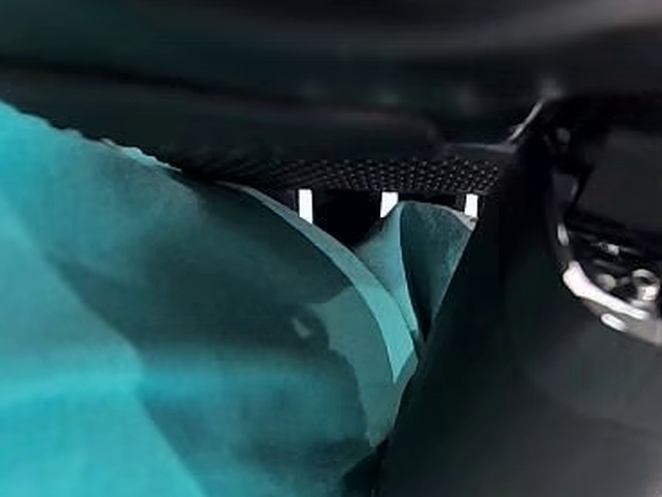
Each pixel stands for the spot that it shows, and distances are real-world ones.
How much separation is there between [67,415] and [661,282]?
0.317 ft

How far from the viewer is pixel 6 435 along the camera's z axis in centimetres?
9.4

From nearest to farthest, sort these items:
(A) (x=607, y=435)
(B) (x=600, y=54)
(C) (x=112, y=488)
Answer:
(B) (x=600, y=54)
(A) (x=607, y=435)
(C) (x=112, y=488)

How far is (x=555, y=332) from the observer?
2.49 inches

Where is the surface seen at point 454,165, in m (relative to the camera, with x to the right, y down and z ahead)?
(0.022, -0.014, 0.094)

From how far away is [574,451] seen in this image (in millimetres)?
75

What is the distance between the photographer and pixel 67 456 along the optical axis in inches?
3.82

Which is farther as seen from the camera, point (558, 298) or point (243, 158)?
point (243, 158)

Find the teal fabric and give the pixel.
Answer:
[43, 470]

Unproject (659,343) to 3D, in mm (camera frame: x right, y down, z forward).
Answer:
(36, 10, 56)

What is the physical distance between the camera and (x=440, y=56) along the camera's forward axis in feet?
0.17

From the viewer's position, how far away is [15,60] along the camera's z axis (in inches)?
2.38

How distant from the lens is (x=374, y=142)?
63mm

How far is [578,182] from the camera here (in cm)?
6.4

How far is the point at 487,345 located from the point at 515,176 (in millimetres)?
23

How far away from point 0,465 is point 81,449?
1.1 cm

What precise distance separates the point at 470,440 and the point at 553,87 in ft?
0.17

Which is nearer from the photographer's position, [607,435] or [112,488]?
[607,435]
